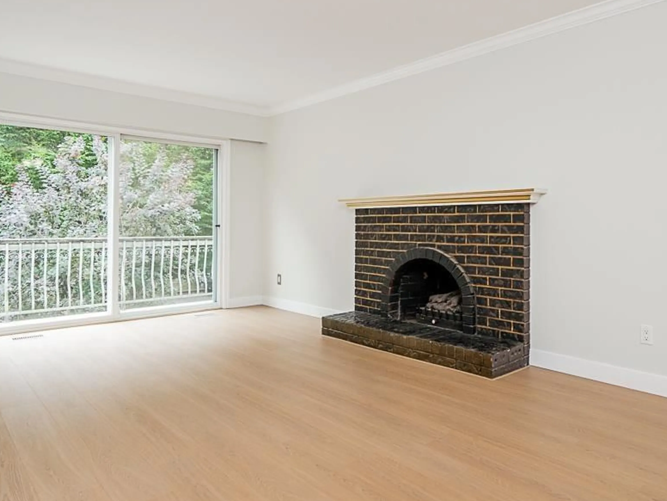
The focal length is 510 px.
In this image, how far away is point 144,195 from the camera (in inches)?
226

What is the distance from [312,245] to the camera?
5743 millimetres

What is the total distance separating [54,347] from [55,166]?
73.4 inches

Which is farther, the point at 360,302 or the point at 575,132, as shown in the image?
the point at 360,302

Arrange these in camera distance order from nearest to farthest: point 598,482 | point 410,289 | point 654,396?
point 598,482
point 654,396
point 410,289

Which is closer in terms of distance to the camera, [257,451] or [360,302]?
[257,451]

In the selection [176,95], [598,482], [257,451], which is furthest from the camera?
[176,95]

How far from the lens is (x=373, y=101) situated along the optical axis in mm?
4942

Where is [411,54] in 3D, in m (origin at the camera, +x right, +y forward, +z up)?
(0.67, 4.22, 1.66)

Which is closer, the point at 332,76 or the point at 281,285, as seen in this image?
the point at 332,76

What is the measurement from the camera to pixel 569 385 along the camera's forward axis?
323 cm

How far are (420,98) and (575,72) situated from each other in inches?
56.7

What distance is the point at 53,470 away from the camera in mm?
2322

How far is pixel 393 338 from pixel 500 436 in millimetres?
1624

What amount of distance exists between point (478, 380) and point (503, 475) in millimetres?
1251

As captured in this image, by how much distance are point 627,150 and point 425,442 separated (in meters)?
2.20

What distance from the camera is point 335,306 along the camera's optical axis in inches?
214

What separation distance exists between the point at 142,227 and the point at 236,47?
2.51 m

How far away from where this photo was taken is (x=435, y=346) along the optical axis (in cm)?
376

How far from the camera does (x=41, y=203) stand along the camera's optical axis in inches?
206

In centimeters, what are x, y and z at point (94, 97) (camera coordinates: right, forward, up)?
(-235, 519, 153)

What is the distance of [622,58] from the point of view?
3.10 m

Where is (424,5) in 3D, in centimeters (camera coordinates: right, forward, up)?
(60, 323, 160)
